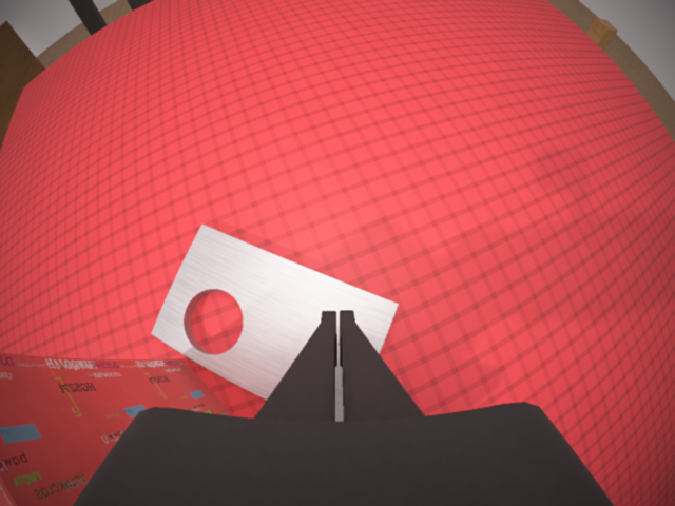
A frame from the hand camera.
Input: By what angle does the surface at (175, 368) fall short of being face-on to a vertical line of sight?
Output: 90°
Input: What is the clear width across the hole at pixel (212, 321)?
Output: 4.3 centimetres
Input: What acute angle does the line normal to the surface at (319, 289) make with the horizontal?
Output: 90°
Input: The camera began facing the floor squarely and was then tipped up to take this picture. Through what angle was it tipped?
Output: 17°
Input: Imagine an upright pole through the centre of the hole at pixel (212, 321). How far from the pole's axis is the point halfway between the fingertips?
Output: 8.1 centimetres
